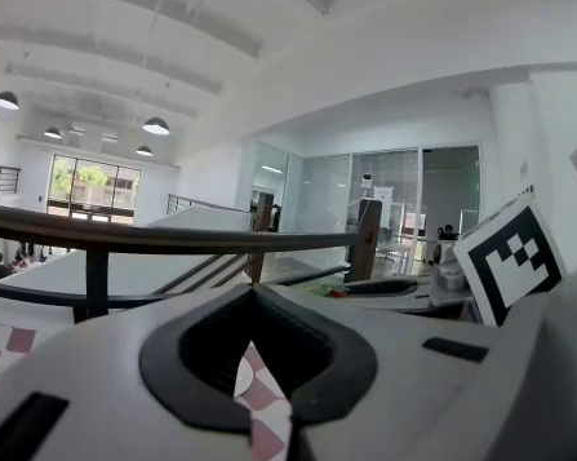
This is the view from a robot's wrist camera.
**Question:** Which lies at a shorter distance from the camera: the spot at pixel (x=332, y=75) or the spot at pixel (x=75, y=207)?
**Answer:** The spot at pixel (x=332, y=75)

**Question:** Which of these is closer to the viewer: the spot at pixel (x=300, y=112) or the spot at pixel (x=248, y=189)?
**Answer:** The spot at pixel (x=300, y=112)

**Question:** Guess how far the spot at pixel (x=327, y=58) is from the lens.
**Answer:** Around 1.62m

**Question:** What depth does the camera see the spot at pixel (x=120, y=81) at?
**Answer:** Around 2.63m

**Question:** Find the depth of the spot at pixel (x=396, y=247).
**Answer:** Around 3.09m

